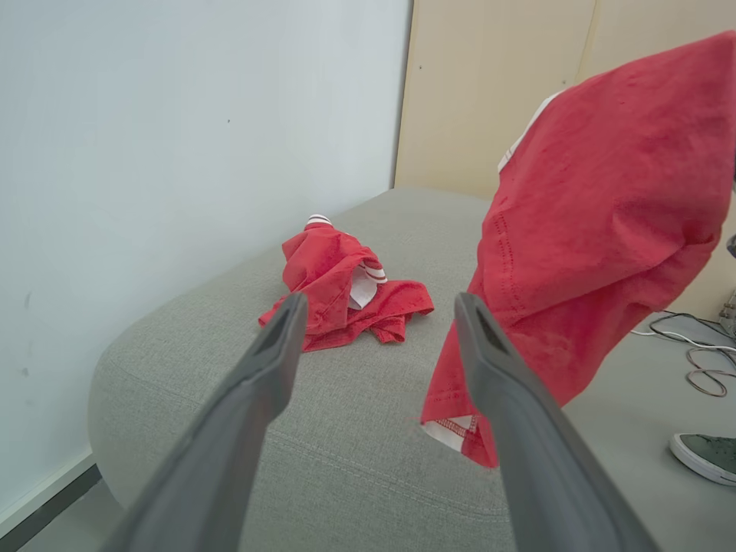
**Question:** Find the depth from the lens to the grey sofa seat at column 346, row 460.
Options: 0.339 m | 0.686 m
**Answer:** 0.339 m

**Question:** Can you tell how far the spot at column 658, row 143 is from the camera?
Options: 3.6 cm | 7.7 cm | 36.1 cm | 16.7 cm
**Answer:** 16.7 cm

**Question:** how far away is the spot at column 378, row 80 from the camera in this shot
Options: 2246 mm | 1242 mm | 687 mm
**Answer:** 1242 mm

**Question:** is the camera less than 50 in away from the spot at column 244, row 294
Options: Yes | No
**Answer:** Yes

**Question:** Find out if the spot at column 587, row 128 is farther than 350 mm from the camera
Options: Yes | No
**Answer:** No

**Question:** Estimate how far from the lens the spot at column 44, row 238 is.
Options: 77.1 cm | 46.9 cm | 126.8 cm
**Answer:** 46.9 cm

